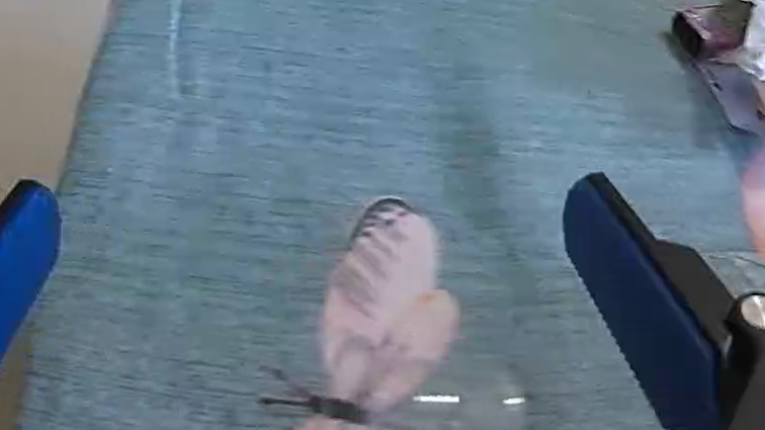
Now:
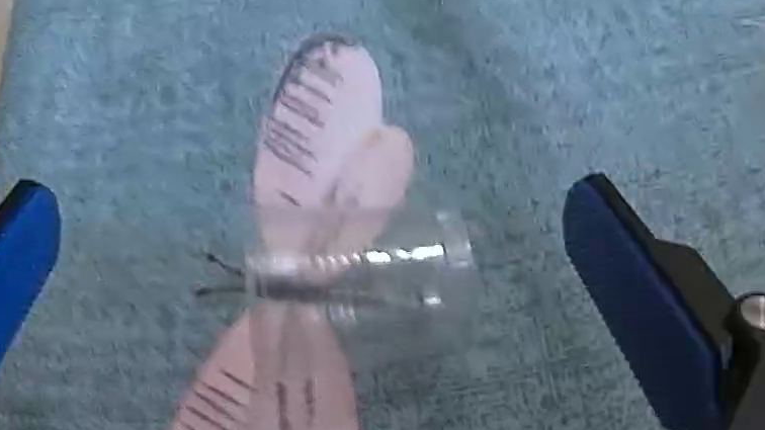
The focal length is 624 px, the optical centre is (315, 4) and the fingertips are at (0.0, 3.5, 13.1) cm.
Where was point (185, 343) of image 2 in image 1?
out of view
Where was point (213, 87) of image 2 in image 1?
[288, 220]
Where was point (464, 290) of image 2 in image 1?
out of view
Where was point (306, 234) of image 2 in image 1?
[363, 368]
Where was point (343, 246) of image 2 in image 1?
[392, 384]
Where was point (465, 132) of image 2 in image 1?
[501, 307]
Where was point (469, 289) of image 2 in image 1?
out of view
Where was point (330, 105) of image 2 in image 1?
[394, 263]
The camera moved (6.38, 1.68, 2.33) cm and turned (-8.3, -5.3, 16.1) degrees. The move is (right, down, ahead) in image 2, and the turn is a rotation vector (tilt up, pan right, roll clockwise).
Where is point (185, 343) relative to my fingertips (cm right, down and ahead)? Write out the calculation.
Match in image 1: out of view, so can't triangulate
Estimated depth ≈ 14.9 cm
Right of the camera ≈ -3.5 cm
Down from the camera ≈ 9.2 cm
From the fingertips = (right, down, depth) - fingertips = (-3.5, 9.2, 14.9) - (0.0, 3.5, 13.1) = (-3.5, 5.7, 1.8) cm
If I closed now, would that point be between the fingertips? no
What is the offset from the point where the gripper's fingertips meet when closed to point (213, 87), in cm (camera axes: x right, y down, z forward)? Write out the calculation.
Match in image 1: (288, 220)
Lens distortion: small
With the camera's turn undone = (288, 220) rotated by (8.3, 5.3, -16.1) degrees = (392, 116)
Parallax in x = 392 - 213 = 179 px
Pixels from centre = 392 - 315 = 77 px
Depth = (focal length × move right - pixels from centre × move ahead) / parallax = (624 × 6.38 - 77 × 2.33) / 179 = (3981.12 - 179.41) / 179 = 3801.71 / 179 = 21.2 cm
Right of the camera = (x - centre x) × depth / focal length = (213 - 315) × 21.2 / 624 = -3.5 cm
Down from the camera = (y - centre y) × depth / focal length = (87 - 4) × 21.2 / 624 = 2.8 cm
From the fingertips = (right, down, depth) - fingertips = (-3.5, 2.8, 21.2) - (0.0, 3.5, 13.1) = (-3.5, -0.7, 8.1) cm
If I closed now, would that point be between the fingertips? no
